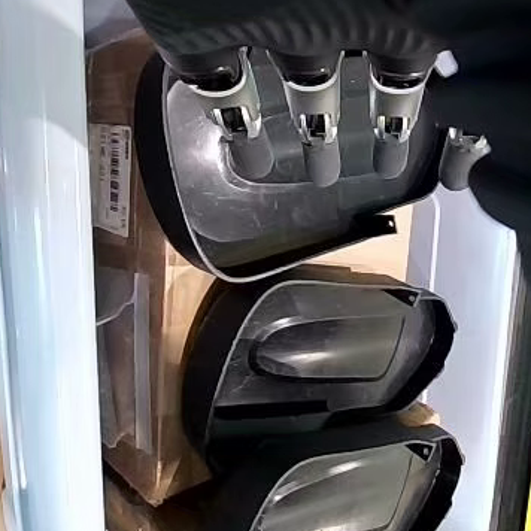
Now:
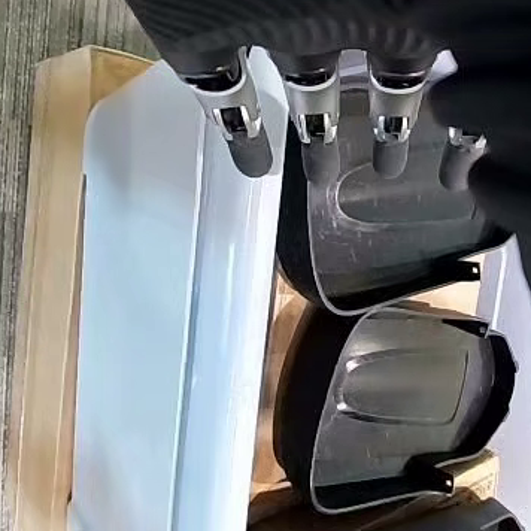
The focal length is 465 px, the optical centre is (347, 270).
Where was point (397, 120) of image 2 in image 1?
on the gripper
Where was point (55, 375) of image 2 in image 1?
out of view
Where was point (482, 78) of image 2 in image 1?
on the gripper
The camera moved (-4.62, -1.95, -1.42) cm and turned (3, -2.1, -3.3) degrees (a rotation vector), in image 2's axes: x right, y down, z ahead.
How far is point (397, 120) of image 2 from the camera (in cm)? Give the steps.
Match in image 1: it moves with the camera, so can't triangulate
Estimated depth ≈ 15.0 cm
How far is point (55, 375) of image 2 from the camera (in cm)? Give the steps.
Match in image 1: out of view, so can't triangulate
Estimated depth ≈ 38.5 cm
